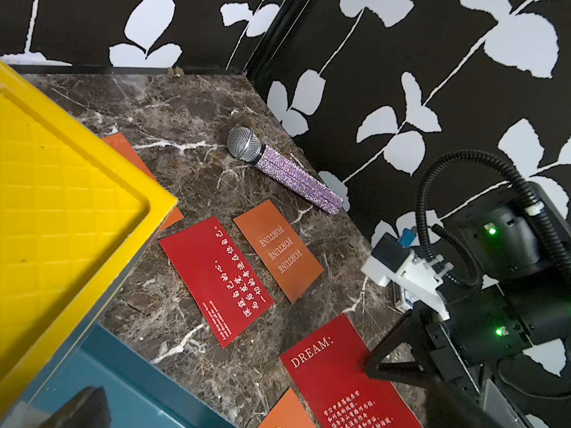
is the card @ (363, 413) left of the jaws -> no
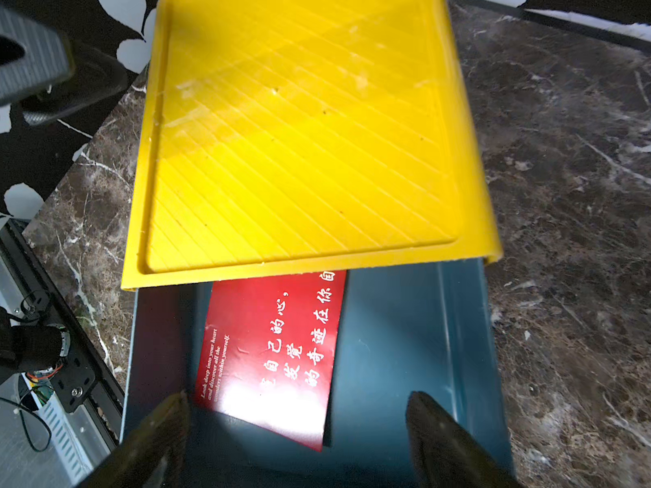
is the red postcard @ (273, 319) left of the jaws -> yes
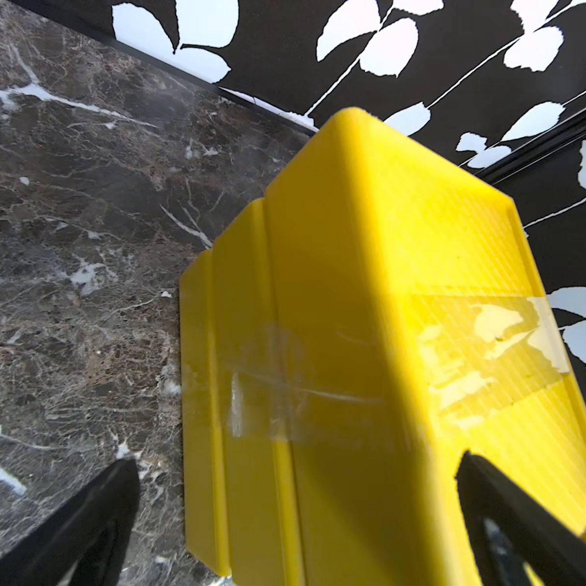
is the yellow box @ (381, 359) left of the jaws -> no
